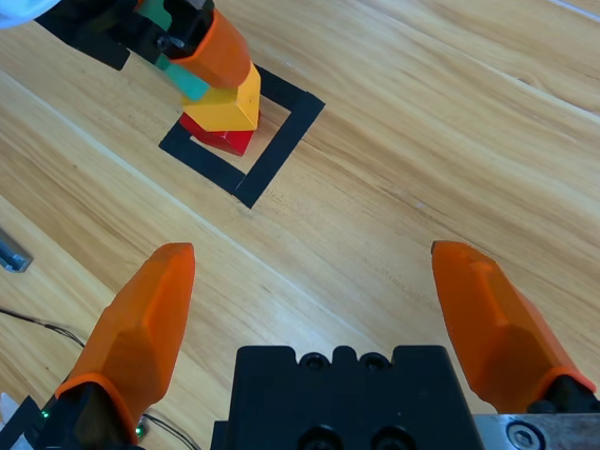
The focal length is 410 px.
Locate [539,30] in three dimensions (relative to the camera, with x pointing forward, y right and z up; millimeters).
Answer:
(307, 177, 144)

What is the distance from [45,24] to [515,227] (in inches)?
11.35

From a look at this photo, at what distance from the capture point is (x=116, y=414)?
8.8cm

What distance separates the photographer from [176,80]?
228 millimetres

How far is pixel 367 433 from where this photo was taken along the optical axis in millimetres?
66

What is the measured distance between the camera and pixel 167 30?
7.07 inches

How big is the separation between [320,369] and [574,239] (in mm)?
268

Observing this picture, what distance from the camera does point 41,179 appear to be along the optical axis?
0.366m

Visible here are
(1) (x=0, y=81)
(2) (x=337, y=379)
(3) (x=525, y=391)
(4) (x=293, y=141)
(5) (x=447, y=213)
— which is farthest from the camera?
(1) (x=0, y=81)

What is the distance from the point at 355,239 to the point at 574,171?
15.7 centimetres

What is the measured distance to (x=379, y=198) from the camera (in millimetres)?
306

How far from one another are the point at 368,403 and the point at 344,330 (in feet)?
0.746

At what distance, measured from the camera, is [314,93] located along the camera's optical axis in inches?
13.07

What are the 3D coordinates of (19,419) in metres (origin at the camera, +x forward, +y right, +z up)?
(0.326, -0.227, -0.158)

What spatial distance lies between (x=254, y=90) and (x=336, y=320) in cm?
17.2

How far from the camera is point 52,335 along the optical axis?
335 millimetres

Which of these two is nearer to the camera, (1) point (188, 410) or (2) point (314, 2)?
(1) point (188, 410)

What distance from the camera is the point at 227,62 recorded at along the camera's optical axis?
220 mm

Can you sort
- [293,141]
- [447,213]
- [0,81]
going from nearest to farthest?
[447,213] → [293,141] → [0,81]

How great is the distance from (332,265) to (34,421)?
268 millimetres

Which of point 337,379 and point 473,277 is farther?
point 473,277

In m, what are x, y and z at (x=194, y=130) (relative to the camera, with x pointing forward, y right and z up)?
(0.329, -0.084, 0.075)

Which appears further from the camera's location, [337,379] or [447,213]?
[447,213]
